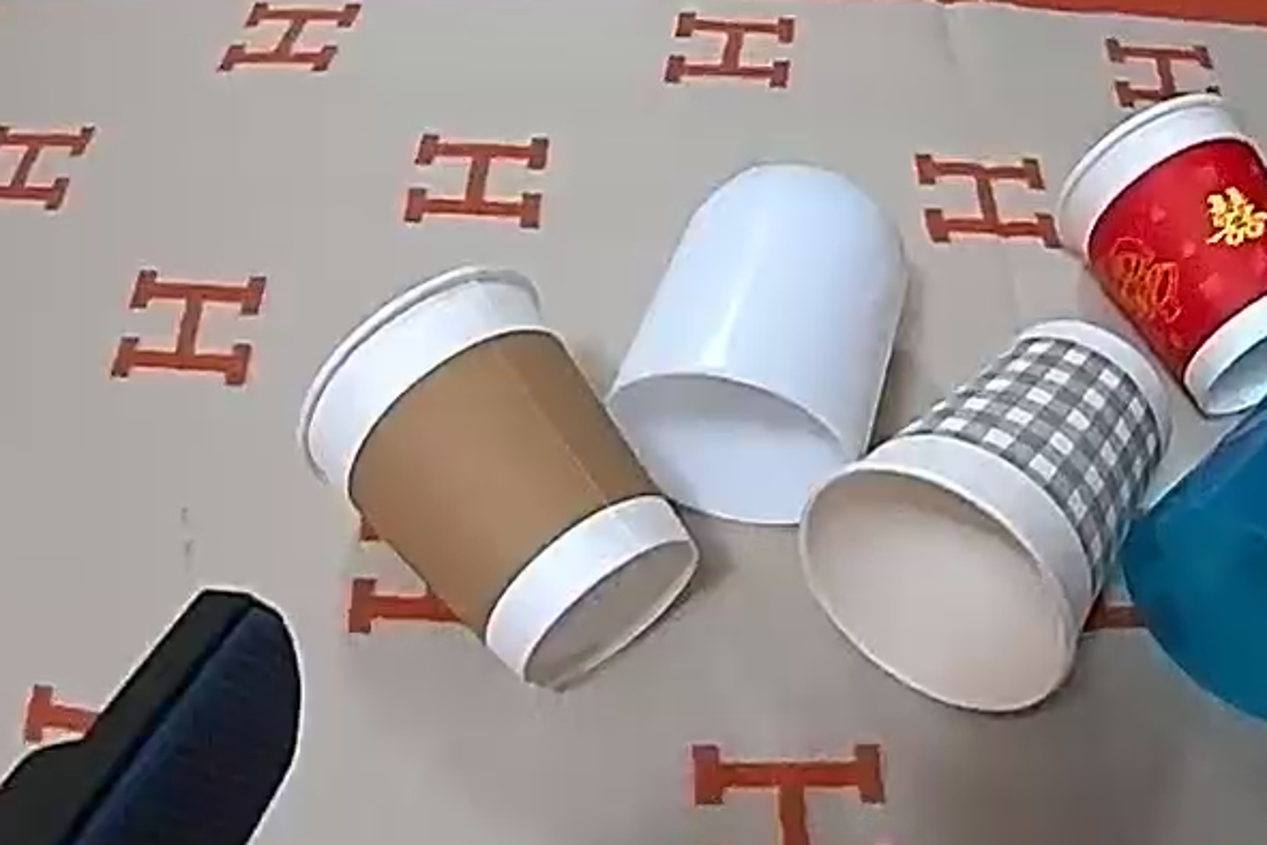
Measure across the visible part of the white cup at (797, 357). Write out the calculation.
Physical size: about 6.3 cm
Edges: (657, 291), (880, 397)
Size in pixels = sqrt((880 - 657)^2 + (397 - 291)^2) = 247 px
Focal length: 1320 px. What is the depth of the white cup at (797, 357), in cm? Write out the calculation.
Distance = focal length * physical size / size in pixels = 1320 * 6.3 / 247 = 33.7 cm
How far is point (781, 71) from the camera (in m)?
0.489
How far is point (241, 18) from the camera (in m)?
0.480
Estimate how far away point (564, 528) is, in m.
0.278
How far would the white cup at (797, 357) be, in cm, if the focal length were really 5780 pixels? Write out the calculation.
Distance = focal length * physical size / size in pixels = 5780 * 6.3 / 247 = 147.4 cm
